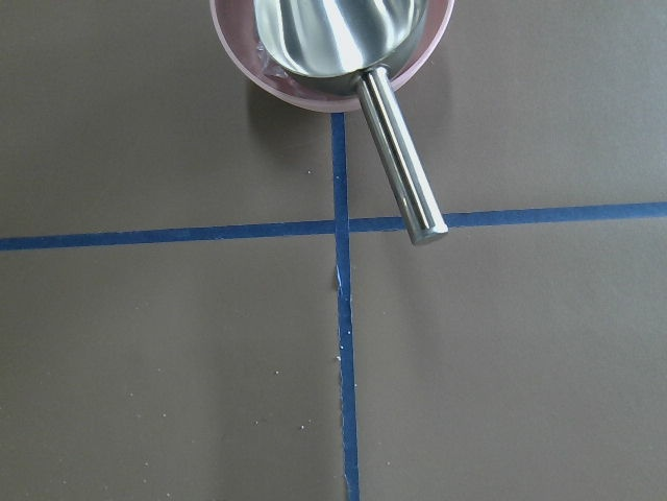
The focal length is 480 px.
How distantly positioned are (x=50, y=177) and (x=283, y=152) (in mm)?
188

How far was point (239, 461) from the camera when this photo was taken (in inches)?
13.85

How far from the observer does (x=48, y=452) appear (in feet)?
1.206

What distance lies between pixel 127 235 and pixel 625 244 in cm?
36.2

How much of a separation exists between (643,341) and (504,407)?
0.104m

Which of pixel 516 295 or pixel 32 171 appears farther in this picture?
pixel 32 171

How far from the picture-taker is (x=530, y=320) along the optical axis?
336mm

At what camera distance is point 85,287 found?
37.1 cm

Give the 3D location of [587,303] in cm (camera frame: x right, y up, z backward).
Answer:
(17.4, -3.7, -33.2)

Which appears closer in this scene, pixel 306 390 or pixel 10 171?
pixel 306 390

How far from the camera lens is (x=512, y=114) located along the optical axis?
345 mm

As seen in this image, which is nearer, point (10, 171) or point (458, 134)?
point (458, 134)

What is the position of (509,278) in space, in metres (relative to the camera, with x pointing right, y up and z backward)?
(0.122, -0.020, -0.339)

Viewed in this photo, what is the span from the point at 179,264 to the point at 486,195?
0.231 metres

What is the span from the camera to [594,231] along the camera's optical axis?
0.335 meters

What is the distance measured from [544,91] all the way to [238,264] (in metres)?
0.254

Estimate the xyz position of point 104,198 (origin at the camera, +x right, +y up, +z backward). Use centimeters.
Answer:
(-17.8, 3.9, -37.3)

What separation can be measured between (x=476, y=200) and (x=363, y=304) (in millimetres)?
110

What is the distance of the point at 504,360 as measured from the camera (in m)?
0.336

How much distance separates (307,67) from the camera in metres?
0.269

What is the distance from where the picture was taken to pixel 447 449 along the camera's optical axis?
1.104 ft
